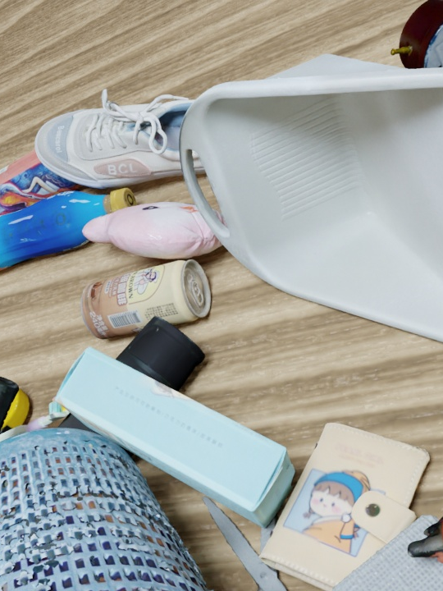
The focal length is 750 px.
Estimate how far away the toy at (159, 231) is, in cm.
74.8
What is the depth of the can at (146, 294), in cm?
72.0
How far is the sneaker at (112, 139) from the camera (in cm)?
79.7
